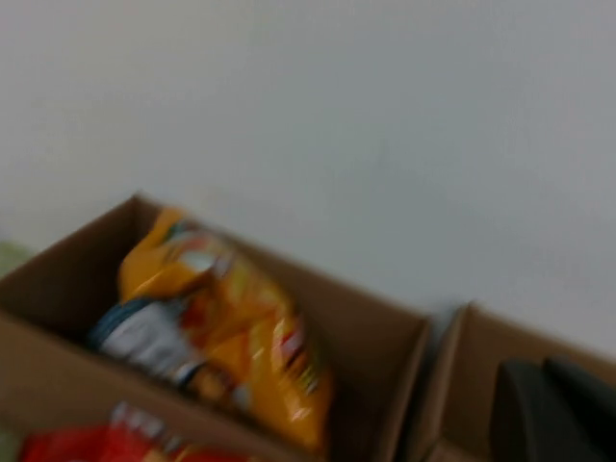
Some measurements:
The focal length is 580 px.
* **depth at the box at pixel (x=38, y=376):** 0.407 m
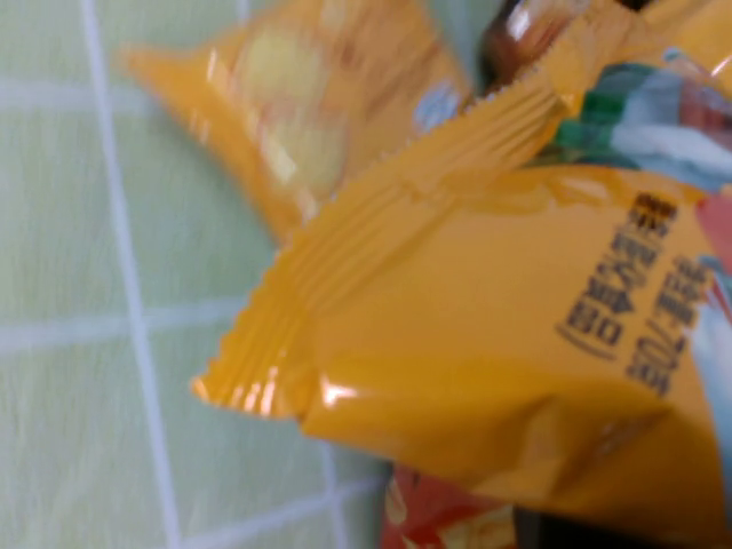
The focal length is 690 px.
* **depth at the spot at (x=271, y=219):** 0.149 m
